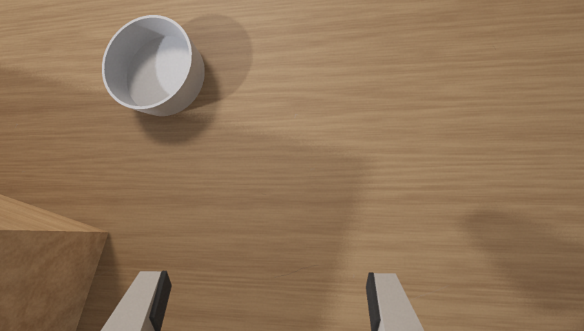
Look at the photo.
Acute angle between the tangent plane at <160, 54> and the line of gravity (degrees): 90°
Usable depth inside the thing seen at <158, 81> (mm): 18 millimetres
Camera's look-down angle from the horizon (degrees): 75°
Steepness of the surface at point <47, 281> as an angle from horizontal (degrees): 90°
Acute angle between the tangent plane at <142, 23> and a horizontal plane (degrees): 85°
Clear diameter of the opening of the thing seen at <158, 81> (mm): 50 millimetres
